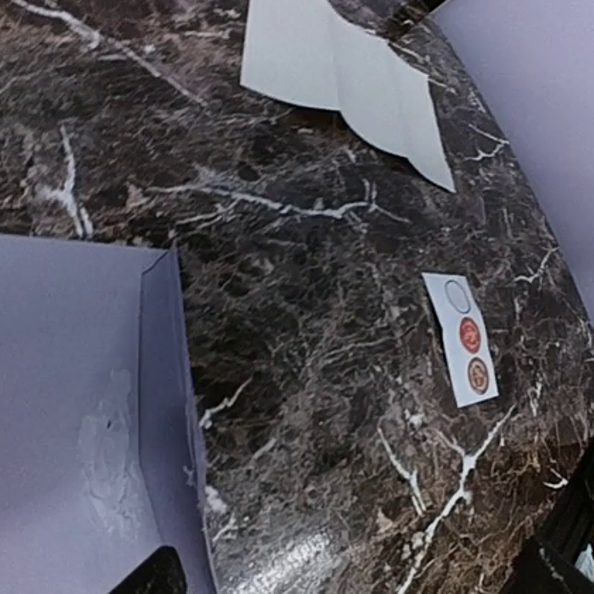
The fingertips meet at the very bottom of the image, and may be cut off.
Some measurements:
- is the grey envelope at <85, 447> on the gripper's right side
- No
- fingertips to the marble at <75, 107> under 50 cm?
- Yes
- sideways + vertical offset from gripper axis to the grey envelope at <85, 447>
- Left 11.6 cm / down 4.4 cm
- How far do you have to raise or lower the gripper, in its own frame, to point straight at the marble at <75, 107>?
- Up 10.2 cm
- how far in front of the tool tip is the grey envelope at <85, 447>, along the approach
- 8.6 cm
